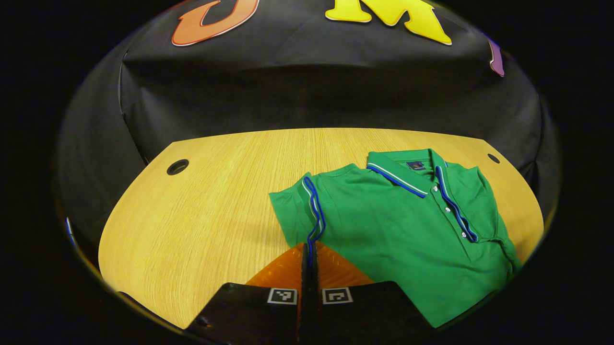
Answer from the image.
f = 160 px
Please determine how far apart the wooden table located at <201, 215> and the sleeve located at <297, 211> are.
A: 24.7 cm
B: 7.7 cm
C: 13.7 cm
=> C
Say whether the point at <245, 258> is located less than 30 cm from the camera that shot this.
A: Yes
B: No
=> A
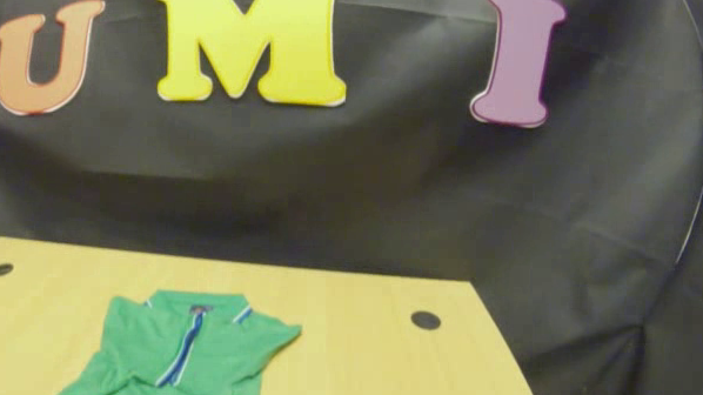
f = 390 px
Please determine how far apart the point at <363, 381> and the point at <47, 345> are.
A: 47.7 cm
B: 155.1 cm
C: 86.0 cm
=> A
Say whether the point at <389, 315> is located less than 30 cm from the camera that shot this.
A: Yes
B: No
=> B
